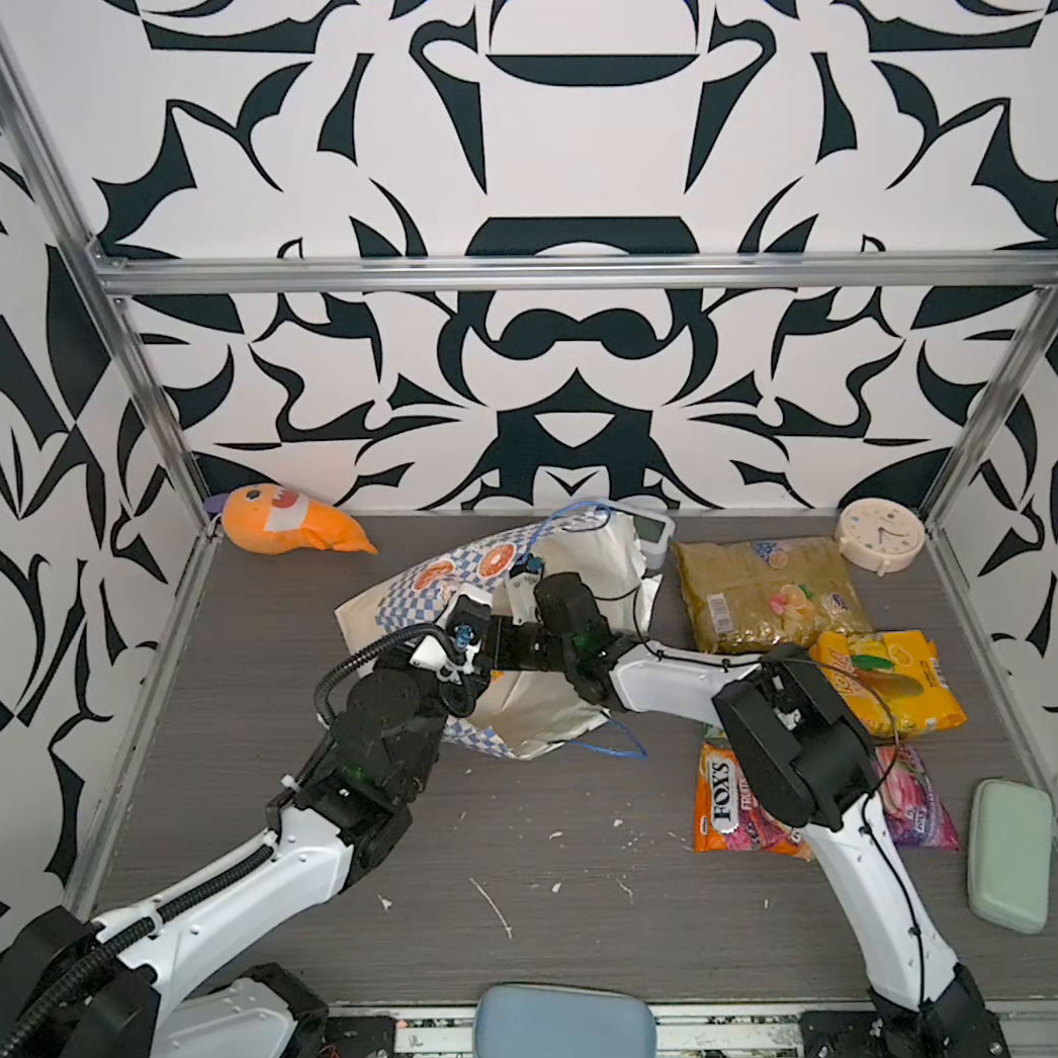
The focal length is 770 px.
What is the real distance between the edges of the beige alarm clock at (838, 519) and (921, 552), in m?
0.13
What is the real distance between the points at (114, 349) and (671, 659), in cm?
84.1
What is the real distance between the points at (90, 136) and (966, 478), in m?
1.25
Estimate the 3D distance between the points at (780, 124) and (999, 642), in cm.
77.2
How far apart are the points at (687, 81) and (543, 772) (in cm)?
79.1
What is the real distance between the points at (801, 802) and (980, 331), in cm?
78.0
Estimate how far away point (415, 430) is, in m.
1.17
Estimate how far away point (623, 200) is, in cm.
90.3
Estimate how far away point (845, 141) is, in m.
0.86
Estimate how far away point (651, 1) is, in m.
0.75
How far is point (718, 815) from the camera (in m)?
0.89
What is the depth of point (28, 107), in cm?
81.3
